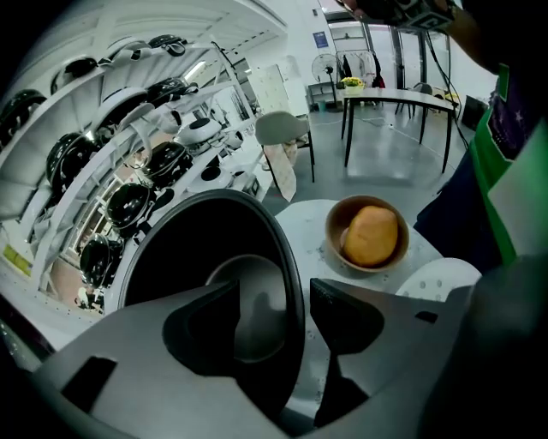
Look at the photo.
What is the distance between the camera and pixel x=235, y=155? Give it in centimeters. 165 cm, roughly.
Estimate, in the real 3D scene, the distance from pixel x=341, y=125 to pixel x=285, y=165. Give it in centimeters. I'd say 194 cm.
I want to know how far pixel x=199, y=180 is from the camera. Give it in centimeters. Somewhere near 103 cm.
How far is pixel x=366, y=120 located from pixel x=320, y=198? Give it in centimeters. 238 cm
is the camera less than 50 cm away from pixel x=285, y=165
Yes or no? no
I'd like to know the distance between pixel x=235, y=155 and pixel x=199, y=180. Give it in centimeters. Best guess: 83 cm.
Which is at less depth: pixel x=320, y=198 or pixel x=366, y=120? It looks like pixel x=320, y=198 is nearer.
